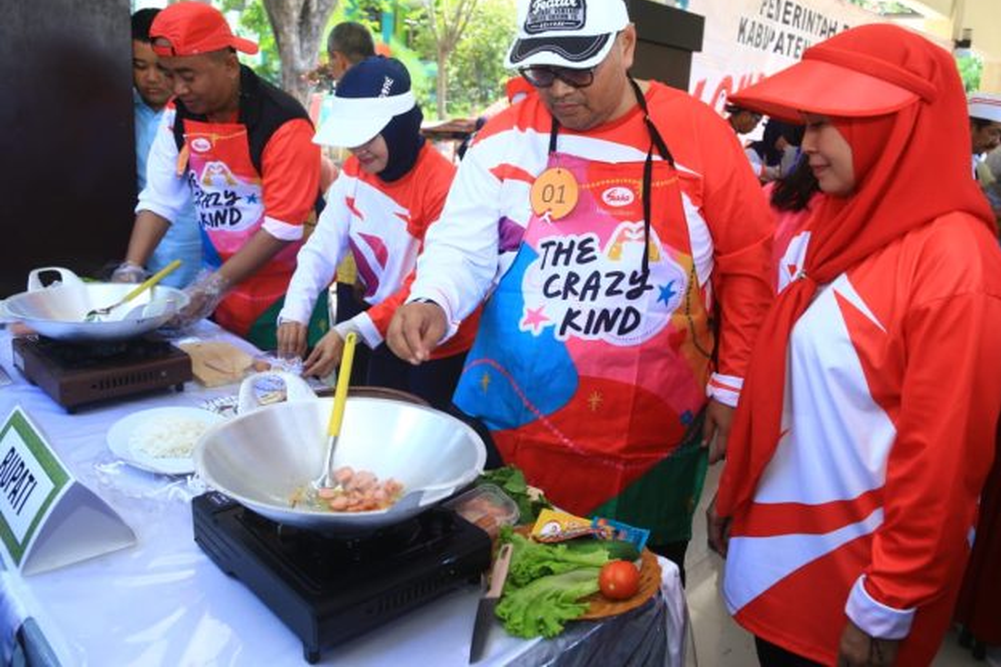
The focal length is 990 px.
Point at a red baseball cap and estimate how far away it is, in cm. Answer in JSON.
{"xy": [839, 80], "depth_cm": 132.2}
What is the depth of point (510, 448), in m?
1.70
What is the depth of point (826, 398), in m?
1.36
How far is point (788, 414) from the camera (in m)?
1.45
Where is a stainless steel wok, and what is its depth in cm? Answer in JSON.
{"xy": [361, 444], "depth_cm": 123.1}
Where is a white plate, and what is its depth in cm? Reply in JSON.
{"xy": [146, 420], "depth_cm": 148.9}
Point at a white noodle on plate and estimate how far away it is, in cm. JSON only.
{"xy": [167, 436], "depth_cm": 144.0}
